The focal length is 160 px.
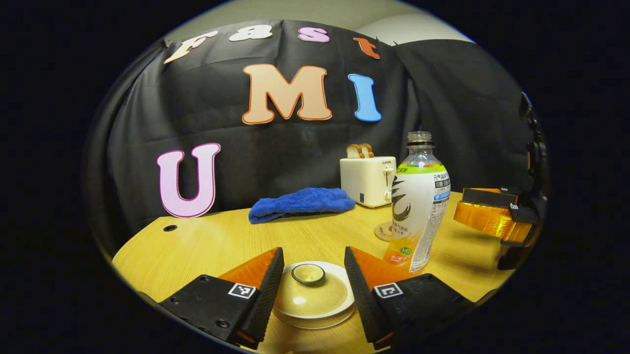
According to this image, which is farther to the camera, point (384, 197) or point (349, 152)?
point (349, 152)

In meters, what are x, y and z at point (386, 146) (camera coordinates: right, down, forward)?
(0.334, -0.165, 0.663)

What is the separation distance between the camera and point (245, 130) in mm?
535

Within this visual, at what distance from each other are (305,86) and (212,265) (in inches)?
29.43

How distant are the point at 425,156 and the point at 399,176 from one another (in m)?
0.035

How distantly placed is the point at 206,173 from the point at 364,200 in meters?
0.558

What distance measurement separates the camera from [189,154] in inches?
17.91

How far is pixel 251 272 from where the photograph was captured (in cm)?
8.9

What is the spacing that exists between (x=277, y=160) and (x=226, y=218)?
31.4 cm

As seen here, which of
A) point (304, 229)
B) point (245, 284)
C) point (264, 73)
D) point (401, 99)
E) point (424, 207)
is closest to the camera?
point (245, 284)

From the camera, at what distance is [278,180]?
620 mm

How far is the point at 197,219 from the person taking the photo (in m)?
0.419

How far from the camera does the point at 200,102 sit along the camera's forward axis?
1.420 ft

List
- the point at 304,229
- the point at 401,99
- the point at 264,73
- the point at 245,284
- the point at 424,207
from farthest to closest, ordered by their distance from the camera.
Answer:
the point at 401,99, the point at 264,73, the point at 304,229, the point at 424,207, the point at 245,284

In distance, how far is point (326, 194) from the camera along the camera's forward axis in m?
0.497

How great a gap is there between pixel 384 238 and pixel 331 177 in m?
0.433

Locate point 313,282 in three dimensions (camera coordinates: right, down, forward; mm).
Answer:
(0, 92, 98)

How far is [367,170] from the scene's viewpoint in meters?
0.430

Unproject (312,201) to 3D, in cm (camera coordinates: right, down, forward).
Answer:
(-0.4, 7.7, 45.4)

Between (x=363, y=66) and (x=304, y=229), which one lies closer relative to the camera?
(x=304, y=229)

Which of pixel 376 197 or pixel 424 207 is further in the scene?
pixel 376 197

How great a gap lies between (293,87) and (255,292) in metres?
0.713

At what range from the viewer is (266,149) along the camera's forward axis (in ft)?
1.905
